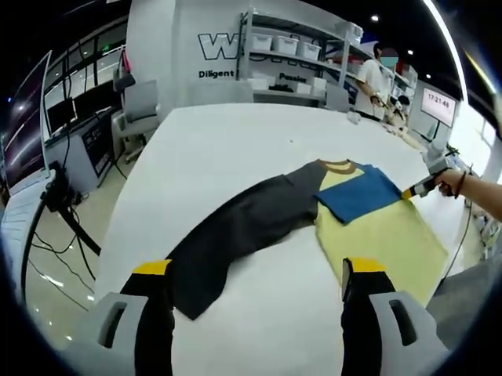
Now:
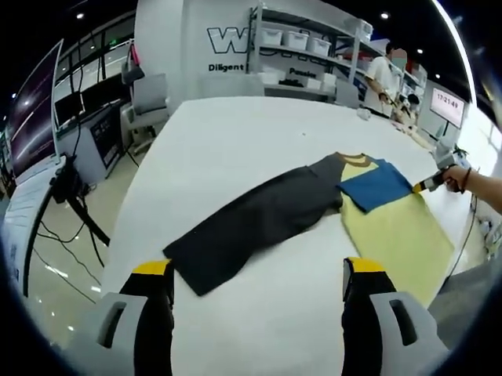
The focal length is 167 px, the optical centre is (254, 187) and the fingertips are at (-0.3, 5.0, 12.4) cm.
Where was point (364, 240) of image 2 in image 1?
[343, 252]
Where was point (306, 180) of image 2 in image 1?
[282, 189]
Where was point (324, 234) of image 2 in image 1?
[297, 247]
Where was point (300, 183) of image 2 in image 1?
[276, 193]
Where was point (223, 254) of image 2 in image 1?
[208, 266]
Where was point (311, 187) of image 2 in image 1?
[287, 197]
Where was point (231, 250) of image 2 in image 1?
[216, 261]
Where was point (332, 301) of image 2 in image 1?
[324, 305]
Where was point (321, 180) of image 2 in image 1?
[299, 189]
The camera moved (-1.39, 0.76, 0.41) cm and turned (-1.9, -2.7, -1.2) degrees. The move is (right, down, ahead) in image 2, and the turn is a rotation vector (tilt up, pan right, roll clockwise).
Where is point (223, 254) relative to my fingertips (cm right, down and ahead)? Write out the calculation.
Match in image 1: (208, 266)
Lens distortion: too large to triangulate
Depth by eye ≈ 20.8 cm
Right of the camera ≈ -4.3 cm
Down from the camera ≈ 9.0 cm
From the fingertips = (right, down, depth) − fingertips = (-4.3, 9.0, 20.8) − (-0.3, 5.0, 12.4) = (-4.0, 4.0, 8.4) cm
Would closing now pinch that exact spot? no
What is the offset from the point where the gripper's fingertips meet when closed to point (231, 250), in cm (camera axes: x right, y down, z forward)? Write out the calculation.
Match in image 1: (216, 261)
Lens distortion: small
With the camera's turn undone = (216, 261) rotated by (1.9, 2.7, 1.2) degrees = (223, 253)
Shift in x = 223 − 231 = -8 px, too small to triangulate
Depth by eye ≈ 21.3 cm
Right of the camera ≈ -3.1 cm
Down from the camera ≈ 8.5 cm
From the fingertips = (right, down, depth) − fingertips = (-3.1, 8.5, 21.3) − (-0.3, 5.0, 12.4) = (-2.8, 3.5, 8.9) cm
Would closing now pinch that exact spot? no
